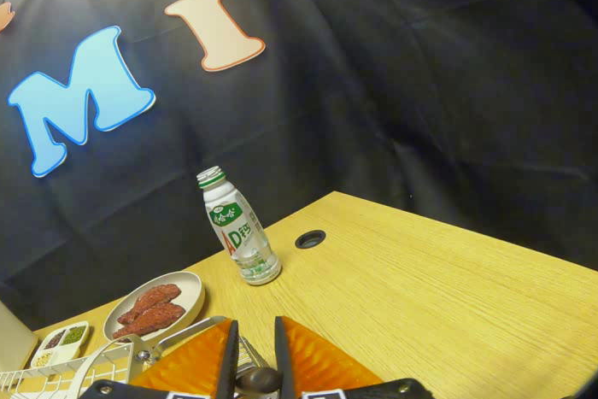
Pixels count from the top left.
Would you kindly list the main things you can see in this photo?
Bottle, plate of reddish-brown food, divided dish, wire rack, table, dark curtain, letters, gripper
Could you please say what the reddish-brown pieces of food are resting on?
The reddish-brown pieces of food are on a round, pale plate.
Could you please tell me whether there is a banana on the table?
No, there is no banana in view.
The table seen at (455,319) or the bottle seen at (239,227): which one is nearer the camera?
the table
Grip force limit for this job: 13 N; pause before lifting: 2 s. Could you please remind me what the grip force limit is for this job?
13 N
